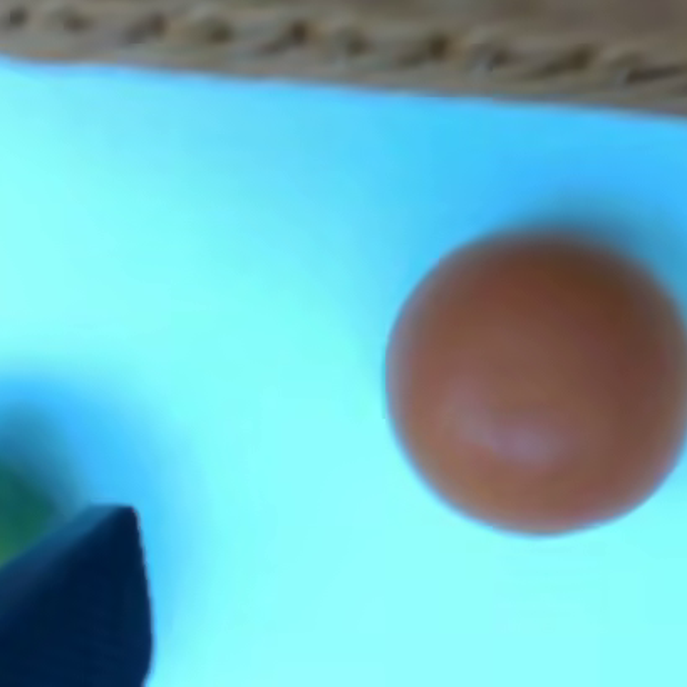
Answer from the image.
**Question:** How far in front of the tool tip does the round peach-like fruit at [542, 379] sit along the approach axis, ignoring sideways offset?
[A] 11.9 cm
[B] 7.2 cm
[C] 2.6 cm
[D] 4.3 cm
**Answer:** B

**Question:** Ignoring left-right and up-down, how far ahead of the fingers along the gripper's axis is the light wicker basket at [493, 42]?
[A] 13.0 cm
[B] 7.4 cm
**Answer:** B

